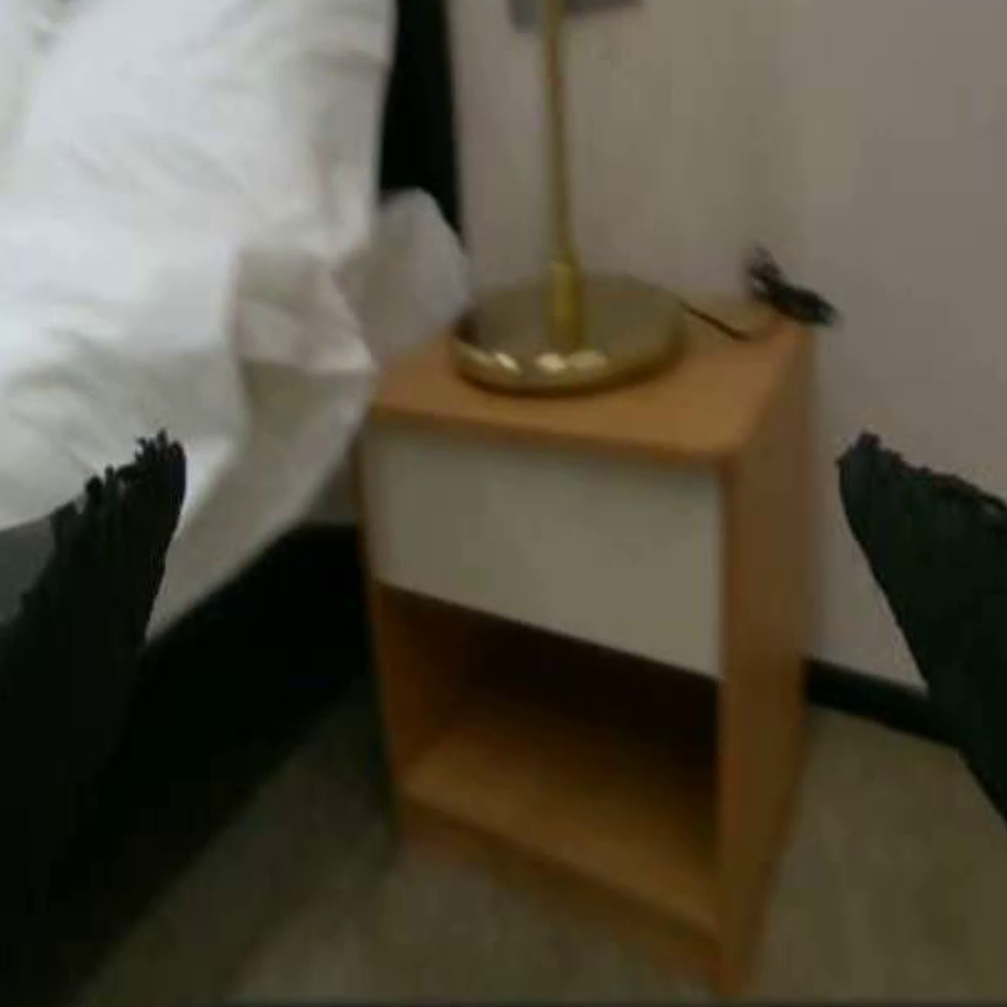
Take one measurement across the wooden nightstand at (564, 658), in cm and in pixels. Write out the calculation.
Real size ~ 46.0 cm
Opposite edges: (376, 660), (802, 656)
Size in pixels = sqrt((802 - 376)**2 + (660 - 656)**2) = 426 px
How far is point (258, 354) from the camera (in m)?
0.664
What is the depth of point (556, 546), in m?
0.728
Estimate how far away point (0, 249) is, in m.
0.715
